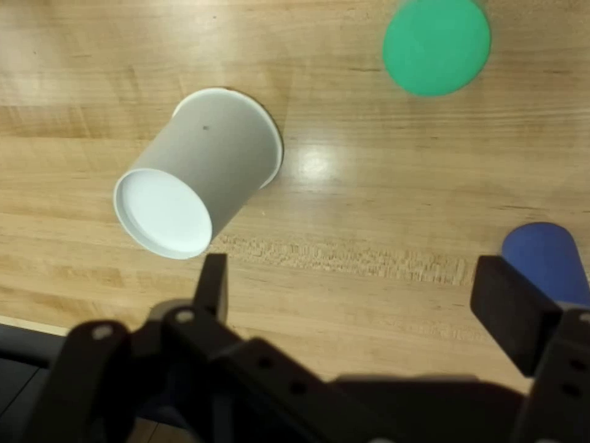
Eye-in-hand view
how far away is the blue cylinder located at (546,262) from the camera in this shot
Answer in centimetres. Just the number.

24.3

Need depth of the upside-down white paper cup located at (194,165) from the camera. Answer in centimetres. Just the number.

22.6

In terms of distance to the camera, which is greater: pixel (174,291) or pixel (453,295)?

pixel (174,291)

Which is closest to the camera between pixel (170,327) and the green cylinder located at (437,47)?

pixel (170,327)

